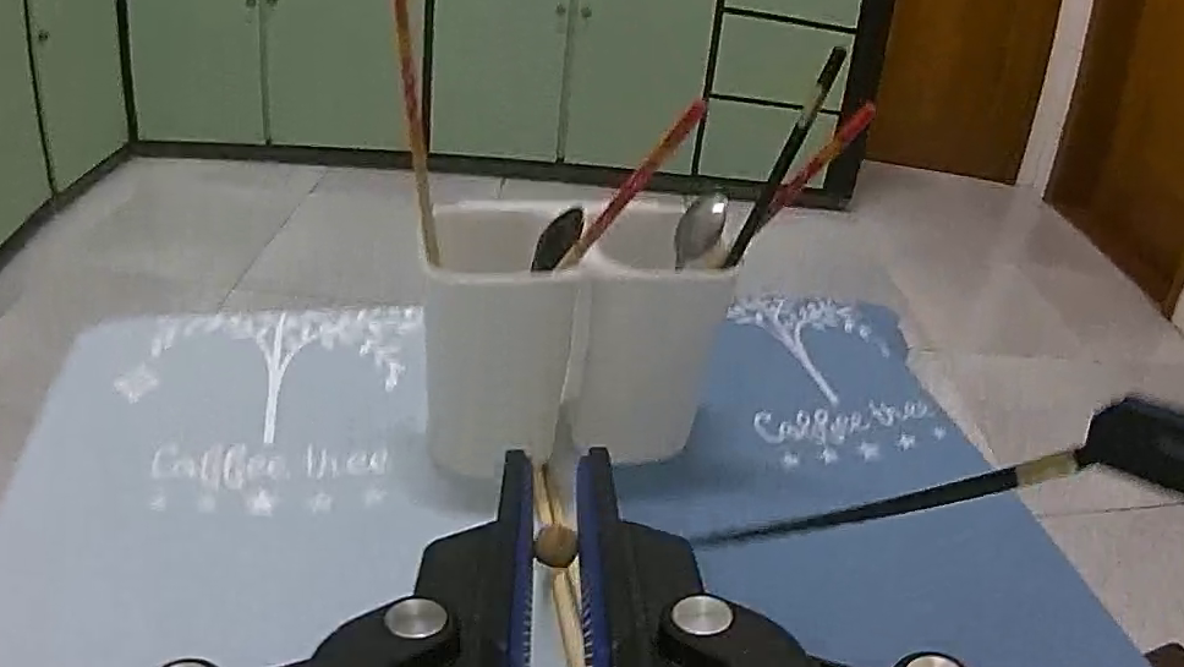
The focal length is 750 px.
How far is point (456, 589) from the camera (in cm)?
8.7
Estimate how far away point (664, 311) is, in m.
0.345
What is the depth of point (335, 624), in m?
0.291
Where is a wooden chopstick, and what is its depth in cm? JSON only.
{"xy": [637, 181], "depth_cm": 30.2}
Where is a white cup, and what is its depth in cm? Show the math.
Pixel: (494, 320)
Edge pixels: (426, 340), (571, 340)
Size in pixels = 571 − 426 = 145 px
Real size ≈ 6.7 cm
Distance = focal length × real size / size in pixels = 750 × 6.7 / 145 = 34.7 cm
